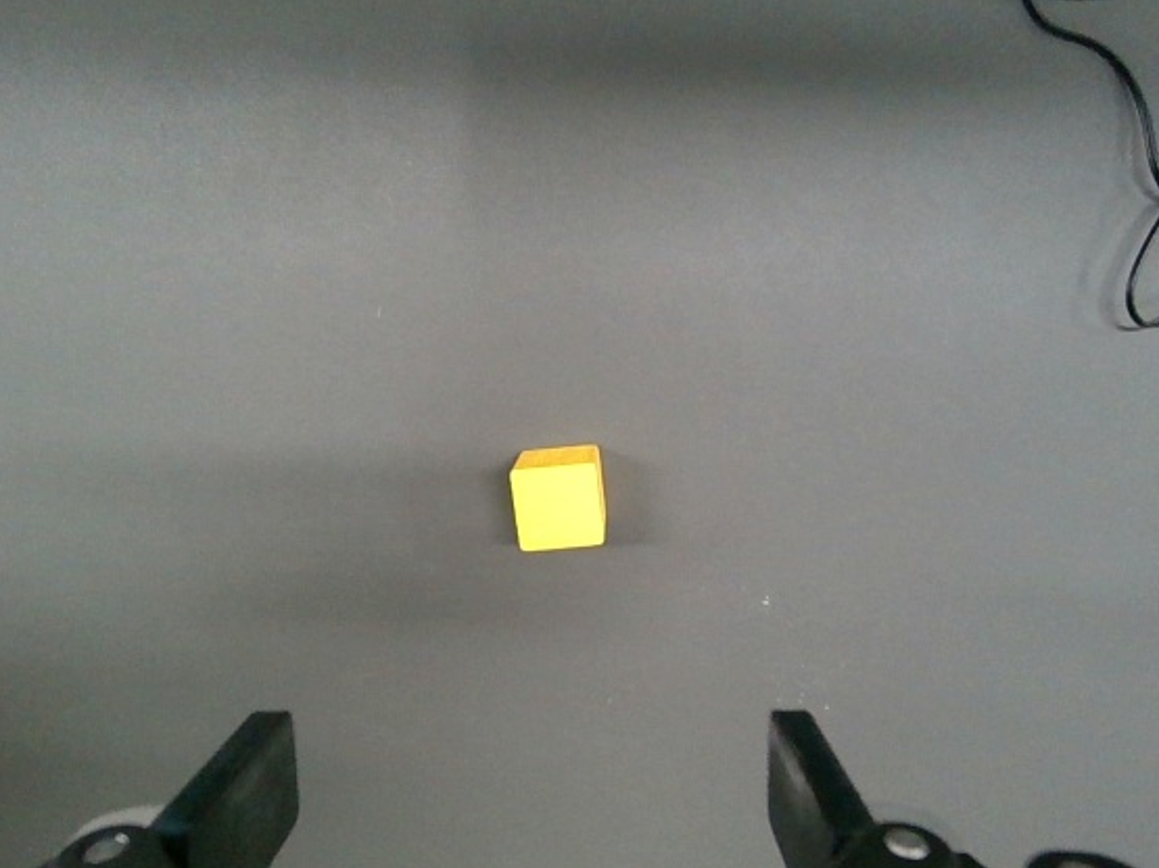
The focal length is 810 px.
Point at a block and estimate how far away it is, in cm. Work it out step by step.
Pixel: (556, 483)
Opposite edges: (514, 502), (601, 494)
Span in pixels = sqrt((601 - 514)^2 + (502 - 494)^2) = 87 px
Physical span: about 5.1 cm
Depth = focal length * physical span / span in pixels = 810 * 5.1 / 87 = 47.5 cm
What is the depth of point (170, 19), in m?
0.477
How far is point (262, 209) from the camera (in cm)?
49.7
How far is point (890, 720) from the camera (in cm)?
54.5
